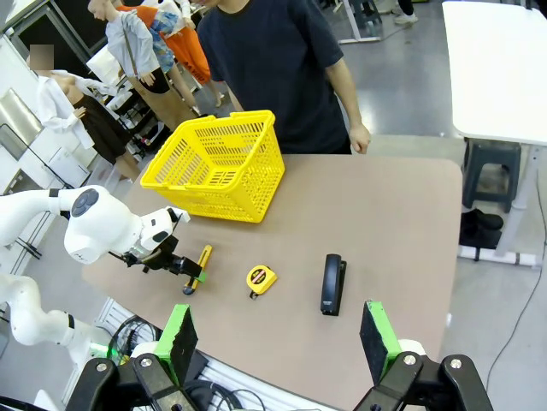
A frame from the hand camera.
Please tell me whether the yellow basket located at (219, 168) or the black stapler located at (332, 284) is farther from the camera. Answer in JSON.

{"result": "yellow basket"}

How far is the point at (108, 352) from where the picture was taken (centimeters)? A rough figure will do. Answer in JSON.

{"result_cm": 89}

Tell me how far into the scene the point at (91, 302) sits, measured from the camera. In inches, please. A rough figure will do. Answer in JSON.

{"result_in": 88}

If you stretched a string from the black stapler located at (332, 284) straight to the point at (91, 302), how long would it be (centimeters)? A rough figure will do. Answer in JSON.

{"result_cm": 242}

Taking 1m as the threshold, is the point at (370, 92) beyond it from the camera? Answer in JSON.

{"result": true}

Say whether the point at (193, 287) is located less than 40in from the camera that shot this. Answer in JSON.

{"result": true}

